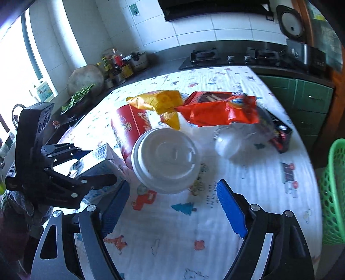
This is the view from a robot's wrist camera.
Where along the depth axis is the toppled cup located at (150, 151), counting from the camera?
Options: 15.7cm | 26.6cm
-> 15.7cm
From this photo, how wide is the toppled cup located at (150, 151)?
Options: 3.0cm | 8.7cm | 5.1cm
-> 8.7cm
